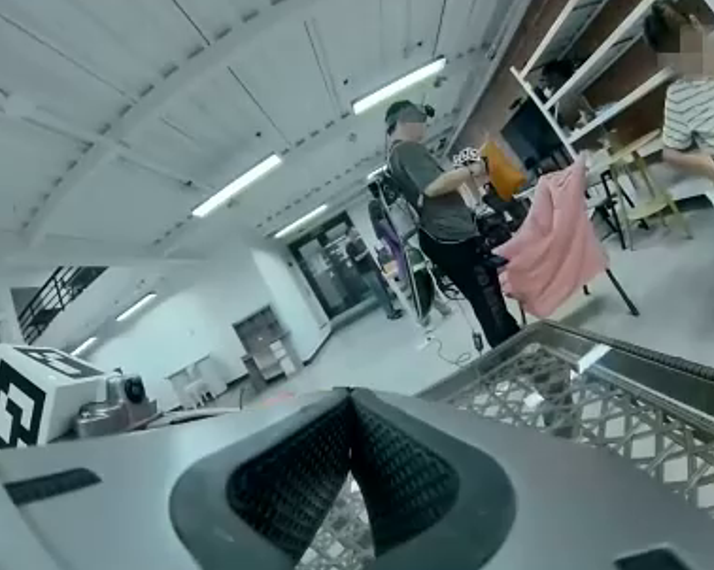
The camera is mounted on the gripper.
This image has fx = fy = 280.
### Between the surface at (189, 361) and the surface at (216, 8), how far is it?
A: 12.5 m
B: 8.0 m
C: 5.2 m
C: 5.2 m

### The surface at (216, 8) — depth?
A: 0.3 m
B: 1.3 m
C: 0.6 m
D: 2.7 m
B: 1.3 m

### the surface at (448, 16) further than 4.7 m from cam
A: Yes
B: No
B: No

